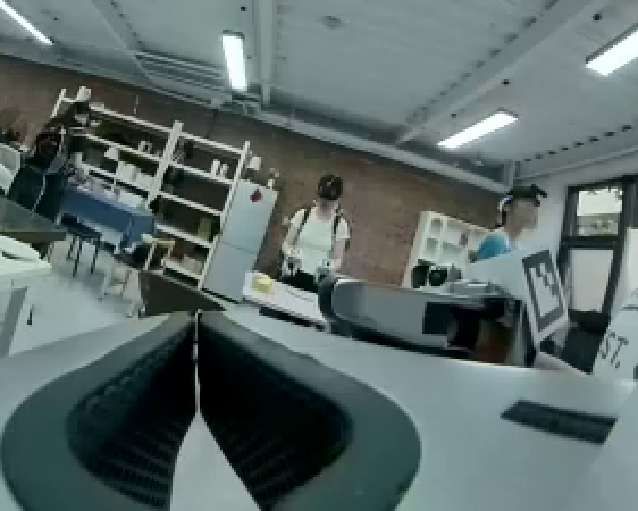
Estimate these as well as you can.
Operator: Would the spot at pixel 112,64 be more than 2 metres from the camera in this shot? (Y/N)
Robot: Y
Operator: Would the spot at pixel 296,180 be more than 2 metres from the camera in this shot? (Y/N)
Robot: Y
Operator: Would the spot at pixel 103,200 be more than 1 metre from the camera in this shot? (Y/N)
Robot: Y
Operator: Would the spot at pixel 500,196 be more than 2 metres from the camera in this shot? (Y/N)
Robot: Y
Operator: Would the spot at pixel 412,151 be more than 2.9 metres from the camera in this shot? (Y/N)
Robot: Y
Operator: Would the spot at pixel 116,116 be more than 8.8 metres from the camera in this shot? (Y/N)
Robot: N
